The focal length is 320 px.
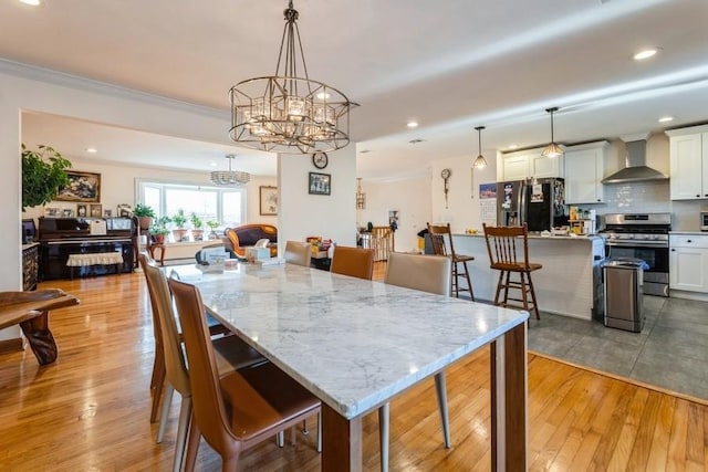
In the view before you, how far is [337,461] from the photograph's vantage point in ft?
2.33

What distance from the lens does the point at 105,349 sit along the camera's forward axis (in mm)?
2709

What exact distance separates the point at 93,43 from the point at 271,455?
112 inches

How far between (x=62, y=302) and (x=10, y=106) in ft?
5.26

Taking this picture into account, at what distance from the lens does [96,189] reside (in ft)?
21.9

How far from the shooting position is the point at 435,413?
72.7 inches

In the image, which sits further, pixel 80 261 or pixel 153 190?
pixel 153 190

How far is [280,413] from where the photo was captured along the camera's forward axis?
1.07 m

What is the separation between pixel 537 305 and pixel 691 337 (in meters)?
1.21

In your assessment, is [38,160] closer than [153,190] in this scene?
Yes

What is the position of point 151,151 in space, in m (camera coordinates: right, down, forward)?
(-3.68, -1.52, 5.79)

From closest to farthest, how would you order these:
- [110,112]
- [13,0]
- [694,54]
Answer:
[13,0] → [694,54] → [110,112]

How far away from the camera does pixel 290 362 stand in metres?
0.81

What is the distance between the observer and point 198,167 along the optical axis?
7.39 m

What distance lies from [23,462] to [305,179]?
3.51 metres

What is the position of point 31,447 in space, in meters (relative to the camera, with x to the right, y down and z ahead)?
(-1.59, 1.04, 1.57)

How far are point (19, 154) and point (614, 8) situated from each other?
14.2 feet

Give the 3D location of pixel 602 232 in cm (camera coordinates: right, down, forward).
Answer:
(393, -5, 505)

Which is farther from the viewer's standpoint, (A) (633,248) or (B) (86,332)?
(A) (633,248)

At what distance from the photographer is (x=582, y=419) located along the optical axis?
1766 millimetres

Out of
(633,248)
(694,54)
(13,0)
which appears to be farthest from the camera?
(633,248)

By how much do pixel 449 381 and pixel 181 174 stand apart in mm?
7917

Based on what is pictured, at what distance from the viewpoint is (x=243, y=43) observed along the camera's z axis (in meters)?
2.20
